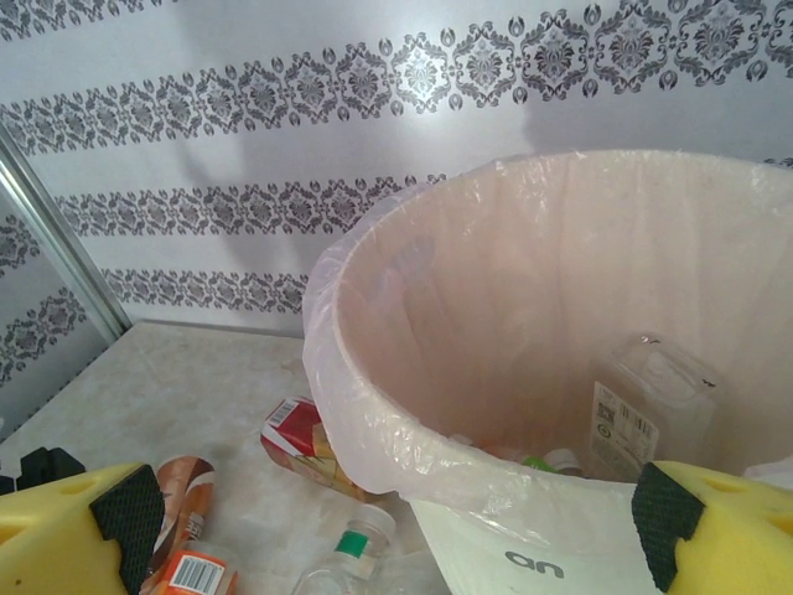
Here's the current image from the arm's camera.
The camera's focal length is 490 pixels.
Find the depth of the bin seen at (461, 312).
That's 15.0 inches.
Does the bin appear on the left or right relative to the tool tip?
The answer is right.
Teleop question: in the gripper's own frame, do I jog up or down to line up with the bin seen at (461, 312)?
Shift down.
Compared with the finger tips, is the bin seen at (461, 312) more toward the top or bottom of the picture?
The bin seen at (461, 312) is closer to the top edge than the finger tips.
